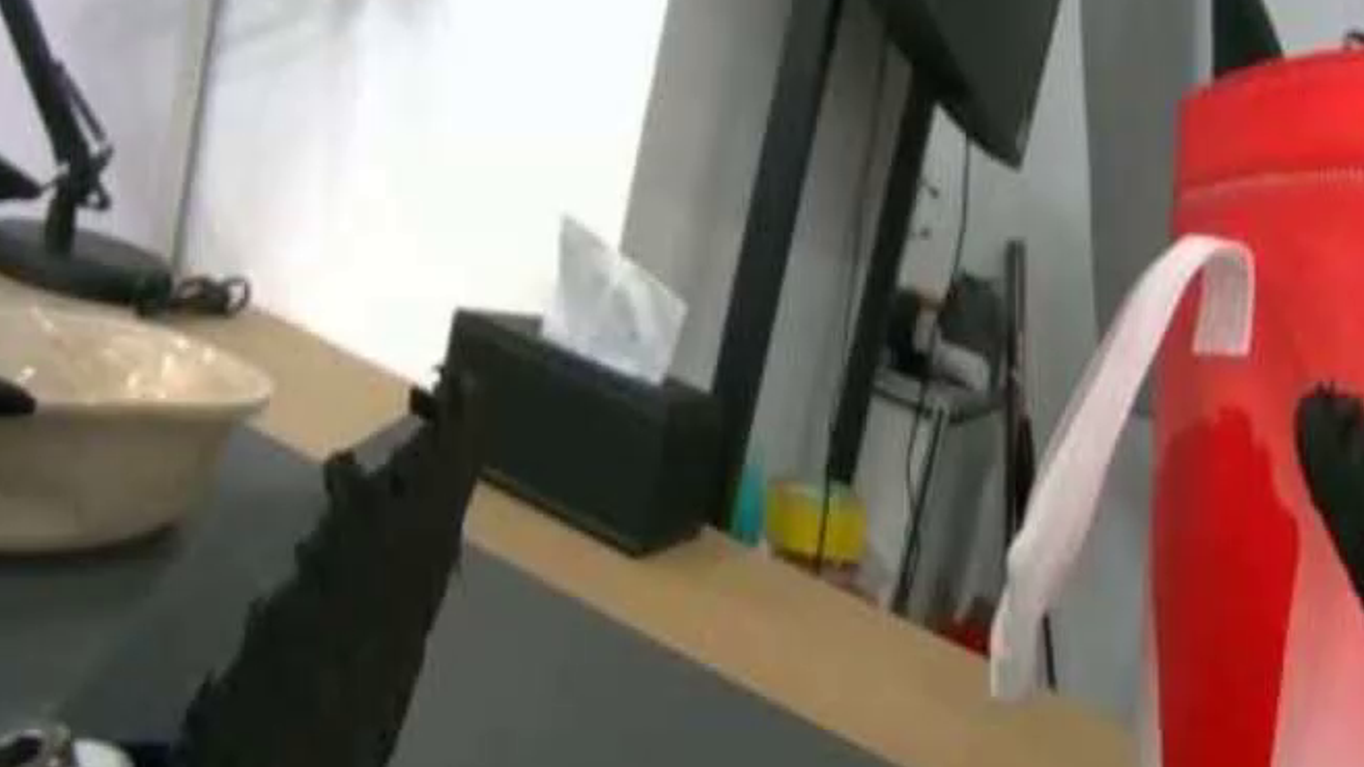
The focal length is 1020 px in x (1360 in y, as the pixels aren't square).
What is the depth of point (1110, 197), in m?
1.953
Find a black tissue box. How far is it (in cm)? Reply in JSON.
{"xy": [600, 448], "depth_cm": 78.7}
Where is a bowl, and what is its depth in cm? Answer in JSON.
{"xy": [115, 452], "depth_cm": 47.3}
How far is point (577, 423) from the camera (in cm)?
79.2
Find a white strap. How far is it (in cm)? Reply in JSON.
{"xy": [1068, 484], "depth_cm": 29.2}
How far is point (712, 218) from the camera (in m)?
1.111
